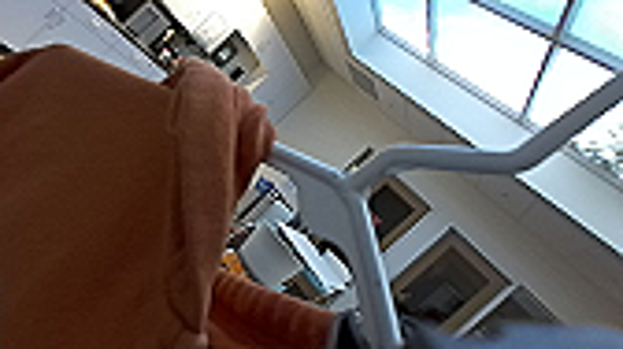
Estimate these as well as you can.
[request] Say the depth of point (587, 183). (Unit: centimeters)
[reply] 307 centimetres
